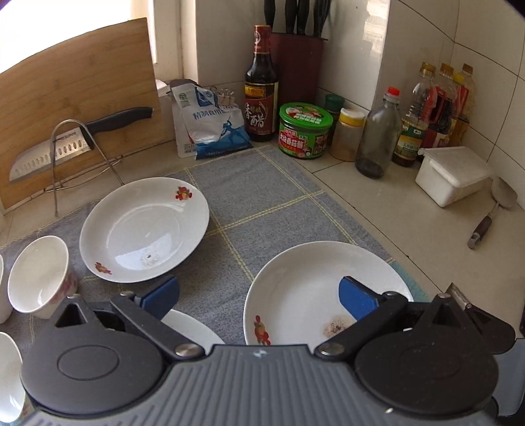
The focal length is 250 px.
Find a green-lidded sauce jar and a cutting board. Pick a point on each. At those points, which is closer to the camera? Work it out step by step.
Green-lidded sauce jar: pixel (305, 126), depth ≈ 39.9 cm
Cutting board: pixel (95, 74), depth ≈ 28.6 cm
Comparison: 28.6 < 39.9
Answer: cutting board
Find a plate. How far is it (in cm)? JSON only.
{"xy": [150, 223], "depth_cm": 32.1}
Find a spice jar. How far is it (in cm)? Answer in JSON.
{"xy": [348, 129], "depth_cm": 41.7}
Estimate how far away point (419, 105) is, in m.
0.377
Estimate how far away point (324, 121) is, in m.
0.413
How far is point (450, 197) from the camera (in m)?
0.351
